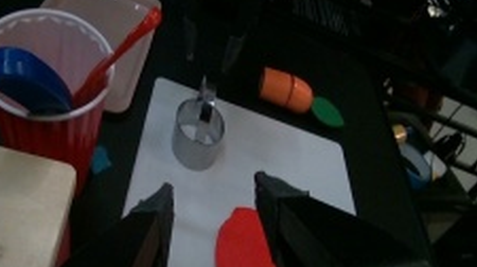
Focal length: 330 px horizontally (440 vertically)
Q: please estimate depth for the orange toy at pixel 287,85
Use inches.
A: about 17.5 inches
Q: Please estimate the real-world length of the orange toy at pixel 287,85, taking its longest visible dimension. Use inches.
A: about 2.9 inches
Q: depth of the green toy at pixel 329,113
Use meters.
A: about 0.479 meters
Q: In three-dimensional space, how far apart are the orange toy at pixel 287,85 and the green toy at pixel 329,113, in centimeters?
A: about 8.2 centimeters
